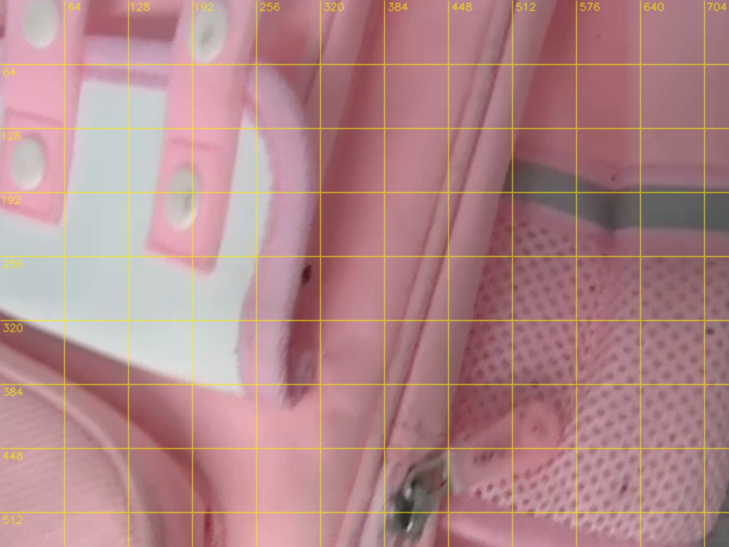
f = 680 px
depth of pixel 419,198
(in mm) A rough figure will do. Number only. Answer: 132
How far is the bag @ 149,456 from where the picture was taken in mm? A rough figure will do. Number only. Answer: 150
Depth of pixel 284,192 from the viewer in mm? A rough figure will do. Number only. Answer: 133
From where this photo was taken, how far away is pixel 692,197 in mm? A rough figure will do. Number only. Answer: 133
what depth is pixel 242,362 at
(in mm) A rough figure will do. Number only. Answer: 135
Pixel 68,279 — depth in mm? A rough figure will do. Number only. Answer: 164
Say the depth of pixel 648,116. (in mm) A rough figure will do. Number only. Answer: 138
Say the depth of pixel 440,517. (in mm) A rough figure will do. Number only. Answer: 134
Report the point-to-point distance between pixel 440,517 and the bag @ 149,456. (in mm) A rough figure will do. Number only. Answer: 63
